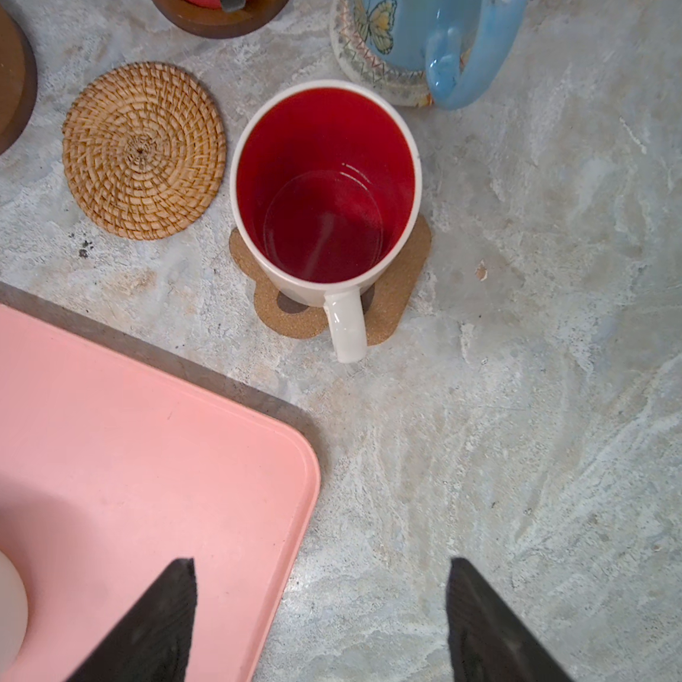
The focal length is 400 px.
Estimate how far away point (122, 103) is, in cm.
25.9
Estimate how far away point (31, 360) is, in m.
0.26
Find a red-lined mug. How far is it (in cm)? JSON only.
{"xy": [325, 181], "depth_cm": 24.5}
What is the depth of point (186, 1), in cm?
25.2
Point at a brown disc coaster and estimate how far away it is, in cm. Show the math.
Location: (144, 131)
Edge pixels: (144, 63), (144, 238)
Span in pixels = 238 − 63 = 175 px
Actual span ≈ 10.8 cm
Distance from the camera = focal length × actual span / span in pixels = 400 × 10.8 / 175 = 24.7 cm
